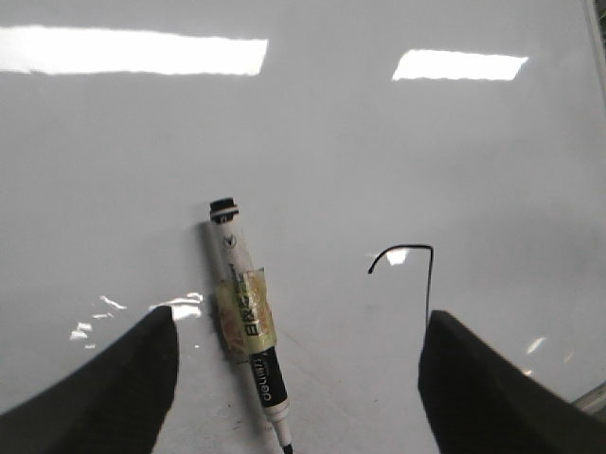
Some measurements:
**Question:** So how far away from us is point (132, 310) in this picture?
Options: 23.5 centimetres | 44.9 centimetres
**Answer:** 23.5 centimetres

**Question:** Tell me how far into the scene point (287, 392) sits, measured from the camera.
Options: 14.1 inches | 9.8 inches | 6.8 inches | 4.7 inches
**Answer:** 9.8 inches

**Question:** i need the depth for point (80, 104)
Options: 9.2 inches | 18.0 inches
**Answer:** 9.2 inches

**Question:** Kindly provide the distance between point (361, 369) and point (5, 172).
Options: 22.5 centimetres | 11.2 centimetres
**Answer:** 22.5 centimetres

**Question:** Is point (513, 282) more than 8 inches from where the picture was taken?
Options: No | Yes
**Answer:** Yes

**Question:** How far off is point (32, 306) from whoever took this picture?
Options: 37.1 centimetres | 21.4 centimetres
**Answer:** 21.4 centimetres

